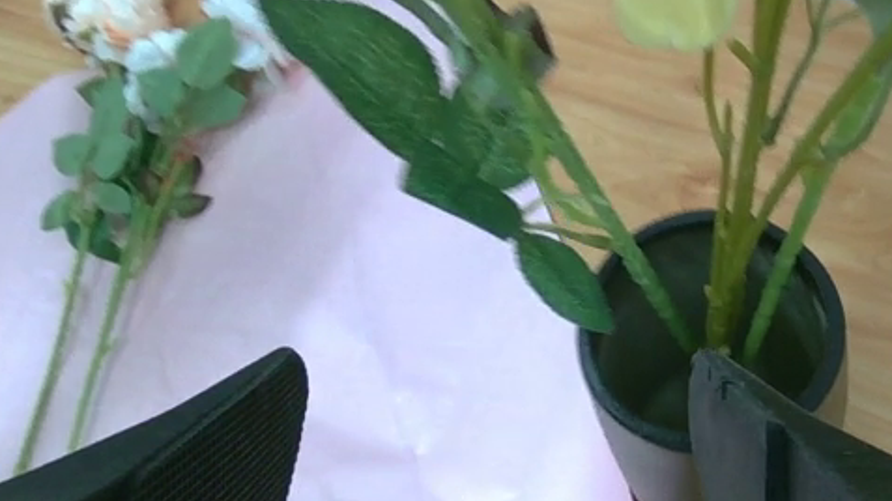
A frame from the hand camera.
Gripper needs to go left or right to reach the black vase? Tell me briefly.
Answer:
For the black vase, it's right.
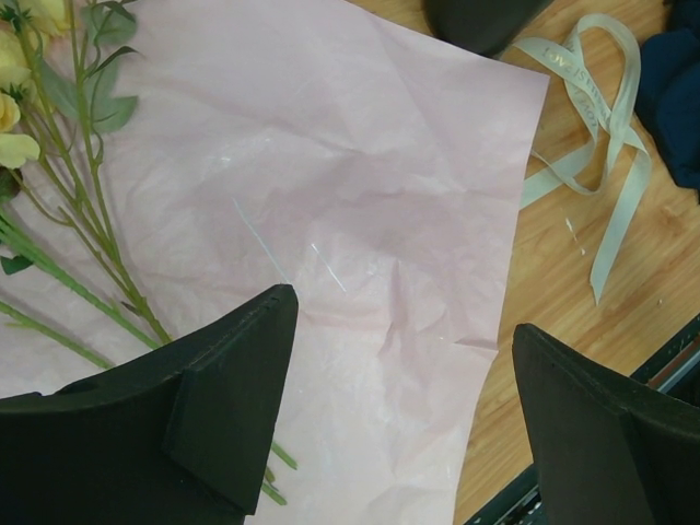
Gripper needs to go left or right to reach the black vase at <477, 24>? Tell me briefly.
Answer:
For the black vase at <477, 24>, it's right.
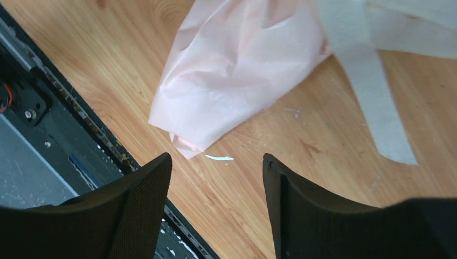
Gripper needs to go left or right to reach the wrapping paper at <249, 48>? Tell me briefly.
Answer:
For the wrapping paper, it's right.
